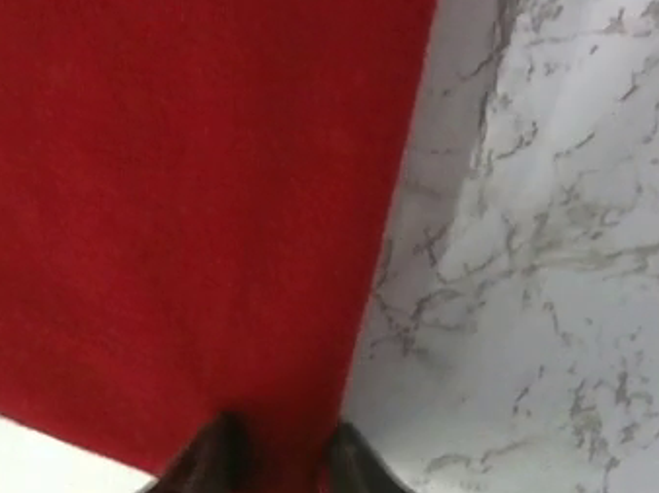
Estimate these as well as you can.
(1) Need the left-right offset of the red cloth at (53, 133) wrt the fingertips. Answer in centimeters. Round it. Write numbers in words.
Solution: Left by four centimetres
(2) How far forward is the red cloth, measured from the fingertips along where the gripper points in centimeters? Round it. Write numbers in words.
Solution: Four centimetres
